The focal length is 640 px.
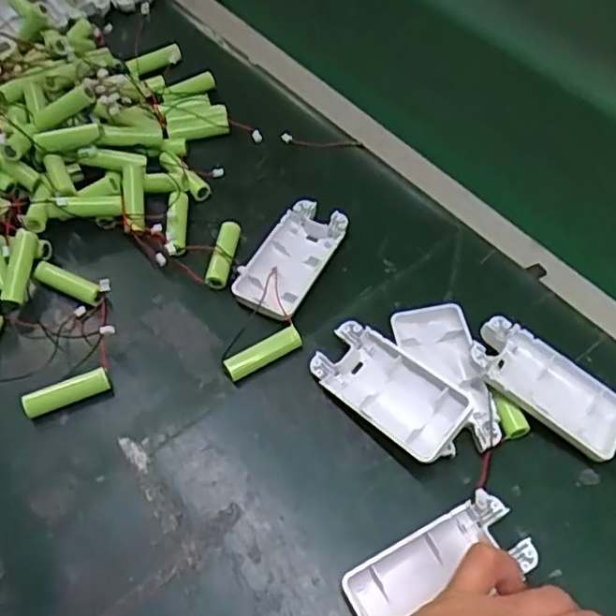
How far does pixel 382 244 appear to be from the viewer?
450mm

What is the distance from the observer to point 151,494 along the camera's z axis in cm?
35.4

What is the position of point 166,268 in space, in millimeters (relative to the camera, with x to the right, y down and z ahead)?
(-98, -27, 442)

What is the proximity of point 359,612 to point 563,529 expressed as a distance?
121 mm

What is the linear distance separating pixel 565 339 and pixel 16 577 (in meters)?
0.346

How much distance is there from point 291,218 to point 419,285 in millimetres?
102

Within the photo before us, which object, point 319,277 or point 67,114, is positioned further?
point 67,114

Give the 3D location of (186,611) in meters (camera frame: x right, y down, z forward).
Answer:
(-0.061, 0.152, 0.322)

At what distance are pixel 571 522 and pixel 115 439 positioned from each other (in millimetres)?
260

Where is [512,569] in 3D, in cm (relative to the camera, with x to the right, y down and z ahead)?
(9.4, 12.0, 29.5)

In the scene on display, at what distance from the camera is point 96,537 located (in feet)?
1.122

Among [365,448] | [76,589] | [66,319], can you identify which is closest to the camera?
[76,589]

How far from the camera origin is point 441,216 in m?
0.468

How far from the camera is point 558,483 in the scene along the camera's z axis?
1.180 feet

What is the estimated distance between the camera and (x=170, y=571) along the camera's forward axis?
1.092ft

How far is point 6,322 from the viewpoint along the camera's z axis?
1.373ft

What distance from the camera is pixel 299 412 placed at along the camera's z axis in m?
0.376

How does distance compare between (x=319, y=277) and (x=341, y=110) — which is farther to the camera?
(x=341, y=110)

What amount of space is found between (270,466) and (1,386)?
171mm

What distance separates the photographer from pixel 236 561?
33.5cm

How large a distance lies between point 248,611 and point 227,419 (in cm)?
10.5

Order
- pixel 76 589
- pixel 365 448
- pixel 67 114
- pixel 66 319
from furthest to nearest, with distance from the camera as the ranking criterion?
pixel 67 114 > pixel 66 319 > pixel 365 448 > pixel 76 589
